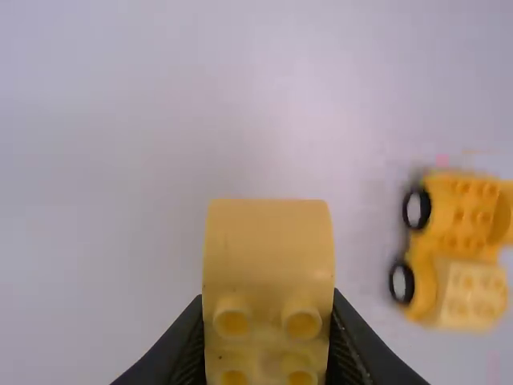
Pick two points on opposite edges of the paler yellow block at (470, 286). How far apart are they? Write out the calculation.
True size ≈ 3.8 cm
Edges: (466, 328), (473, 261)
Size in pixels = √((473 − 466)² + (328 − 261)²) = 67 px
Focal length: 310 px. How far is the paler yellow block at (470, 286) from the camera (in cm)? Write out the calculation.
Distance from the camera = focal length × true size ÷ size in pixels = 310 × 3.8 ÷ 67 = 17.6 cm
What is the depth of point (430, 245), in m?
0.182
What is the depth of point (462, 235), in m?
0.181
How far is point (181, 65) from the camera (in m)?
0.185
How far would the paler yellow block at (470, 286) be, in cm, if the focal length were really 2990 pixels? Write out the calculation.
Distance from the camera = focal length × true size ÷ size in pixels = 2990 × 3.8 ÷ 67 = 169.6 cm
